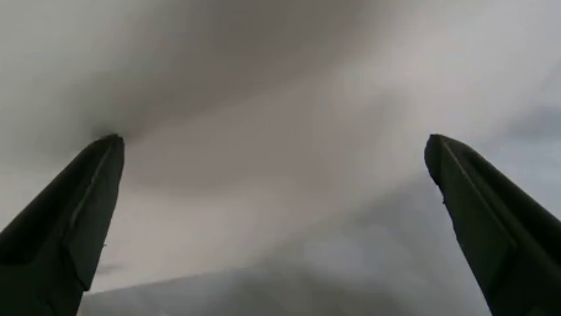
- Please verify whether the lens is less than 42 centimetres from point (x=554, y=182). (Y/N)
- N.
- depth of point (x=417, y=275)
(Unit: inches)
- 26.2 inches.
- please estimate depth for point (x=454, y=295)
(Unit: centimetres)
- 64.1 centimetres.
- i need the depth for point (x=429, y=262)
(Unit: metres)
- 0.662 metres.
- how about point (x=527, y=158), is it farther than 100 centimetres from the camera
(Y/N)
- N.
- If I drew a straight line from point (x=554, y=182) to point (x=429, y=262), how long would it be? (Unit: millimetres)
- 212 millimetres.
